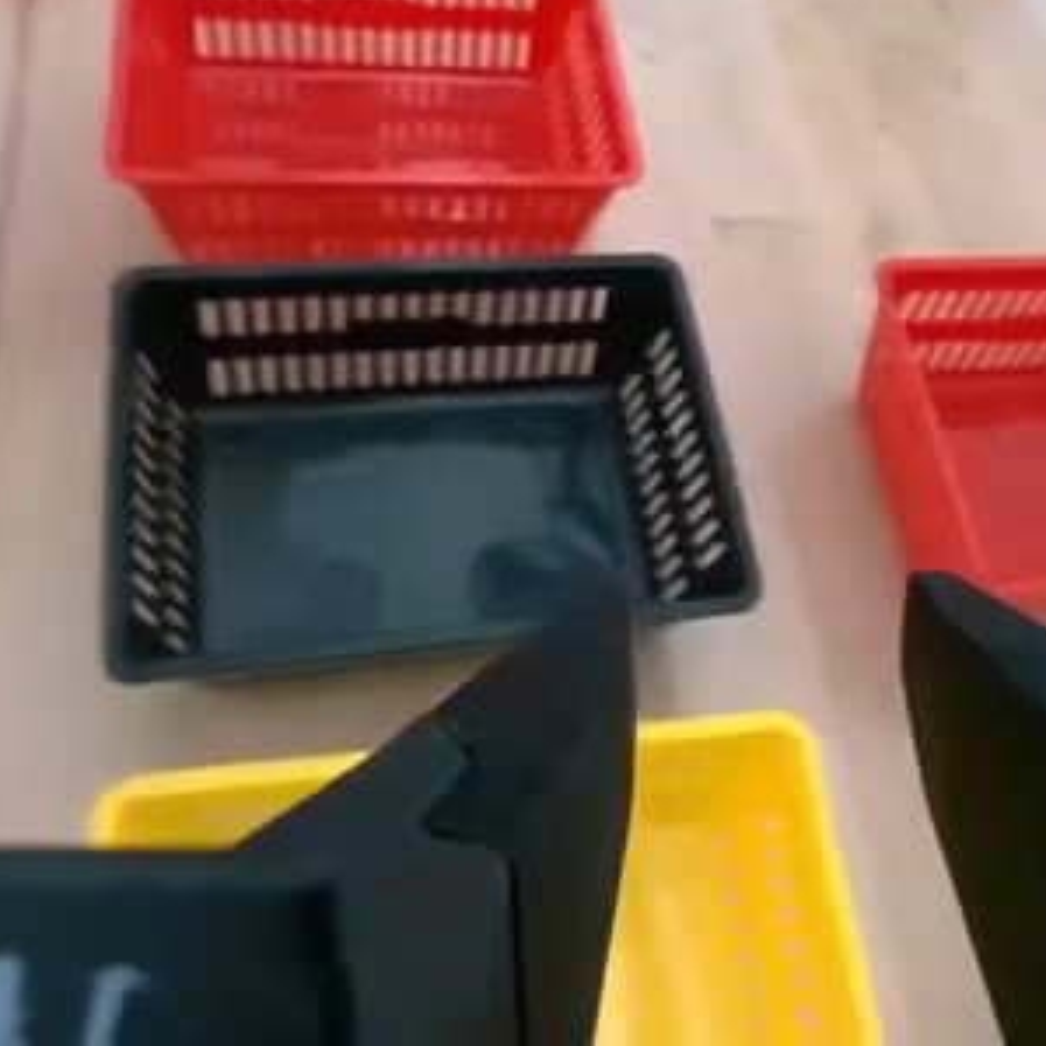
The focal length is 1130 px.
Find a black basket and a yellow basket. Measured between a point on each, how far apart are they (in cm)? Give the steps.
Black basket: at (418, 439), depth: about 34.1 cm
Yellow basket: at (736, 956), depth: about 27.6 cm
Difference across the image: about 15.6 cm
Depth difference = 34.1 - 27.6 = 6.5 cm
Total distance = sqrt(difference across the image^2 + depth difference^2) = sqrt(15.6^2 + 6.5^2) = 16.9 cm
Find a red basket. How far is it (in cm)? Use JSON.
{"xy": [369, 106], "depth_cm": 40.3}
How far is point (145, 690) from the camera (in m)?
0.290
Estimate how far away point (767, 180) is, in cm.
43.4
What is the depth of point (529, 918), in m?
0.062
